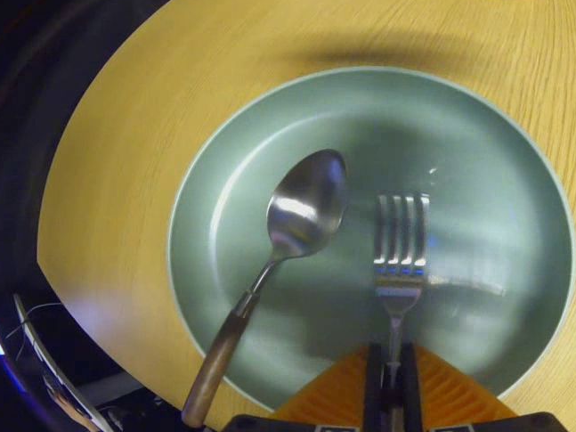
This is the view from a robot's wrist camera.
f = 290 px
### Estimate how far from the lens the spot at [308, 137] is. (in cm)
16.1 cm.

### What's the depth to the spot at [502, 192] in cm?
Depth: 11.5 cm.

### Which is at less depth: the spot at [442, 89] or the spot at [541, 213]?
Looks like the spot at [541, 213].

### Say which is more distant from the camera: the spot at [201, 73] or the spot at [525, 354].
The spot at [201, 73] sits farther back.

